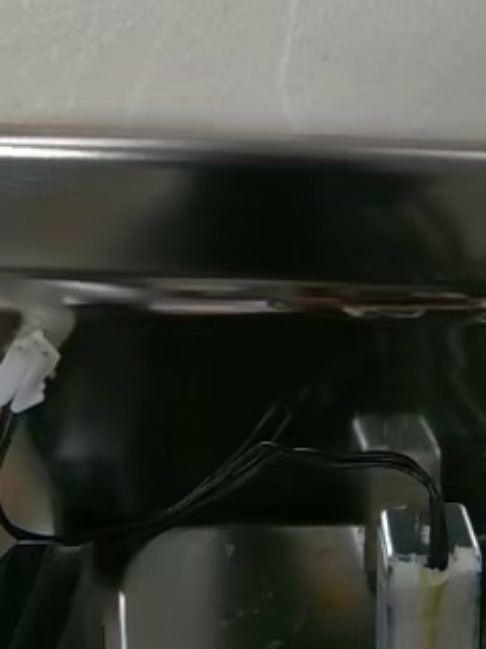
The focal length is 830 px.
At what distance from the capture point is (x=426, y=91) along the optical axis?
9.1 cm

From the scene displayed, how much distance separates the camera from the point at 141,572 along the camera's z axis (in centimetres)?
11.7

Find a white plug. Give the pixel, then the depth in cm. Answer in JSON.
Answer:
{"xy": [26, 373], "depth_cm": 10.5}

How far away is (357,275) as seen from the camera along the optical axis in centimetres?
9.6

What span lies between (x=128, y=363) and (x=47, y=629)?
0.097ft

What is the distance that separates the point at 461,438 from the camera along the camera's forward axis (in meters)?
0.108

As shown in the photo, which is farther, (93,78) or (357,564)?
(357,564)

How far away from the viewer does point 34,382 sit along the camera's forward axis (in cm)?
10.5

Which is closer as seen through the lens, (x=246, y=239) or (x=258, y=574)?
(x=246, y=239)

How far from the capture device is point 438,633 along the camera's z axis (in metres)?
0.101

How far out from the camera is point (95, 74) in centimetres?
9.1

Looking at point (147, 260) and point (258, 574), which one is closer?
point (147, 260)

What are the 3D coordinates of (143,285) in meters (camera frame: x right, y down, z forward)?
(-0.012, -0.005, 0.098)

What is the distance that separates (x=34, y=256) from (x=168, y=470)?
3.3cm

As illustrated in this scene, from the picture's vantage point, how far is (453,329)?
0.101 metres

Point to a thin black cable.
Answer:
(411, 463)

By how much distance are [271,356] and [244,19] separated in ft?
0.133

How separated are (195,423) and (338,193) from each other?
1.37 inches

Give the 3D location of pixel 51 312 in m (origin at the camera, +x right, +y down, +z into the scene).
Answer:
(-0.023, -0.002, 0.101)
